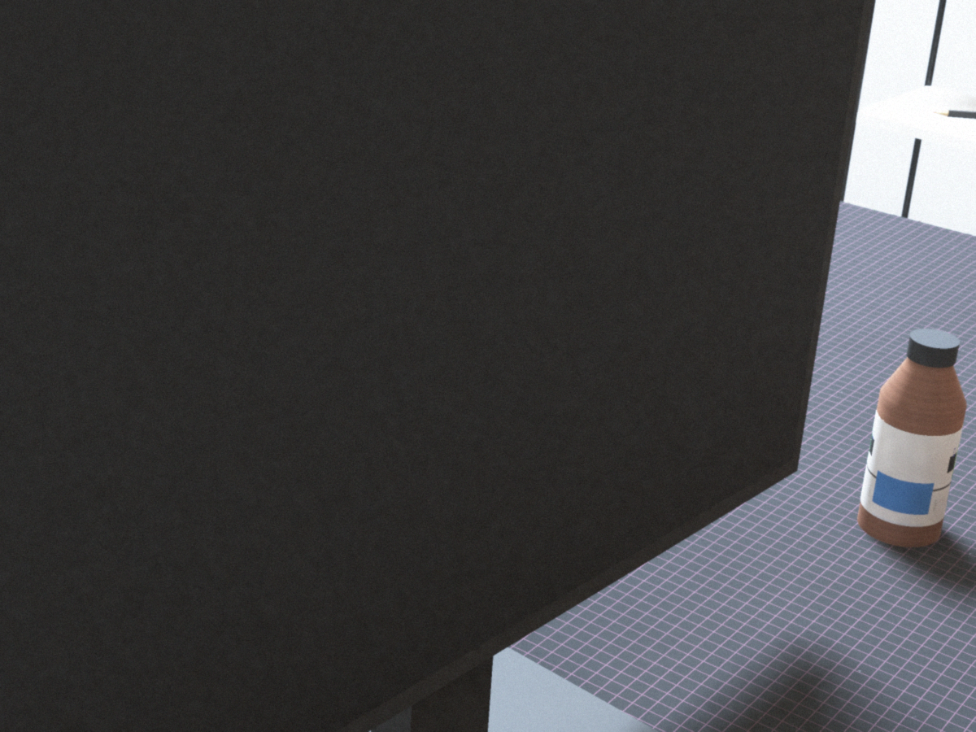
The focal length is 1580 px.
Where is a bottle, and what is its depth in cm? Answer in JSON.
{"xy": [914, 444], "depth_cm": 97.1}
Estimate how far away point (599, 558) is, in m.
0.768
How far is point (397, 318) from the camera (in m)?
0.596
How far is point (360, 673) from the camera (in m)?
0.651
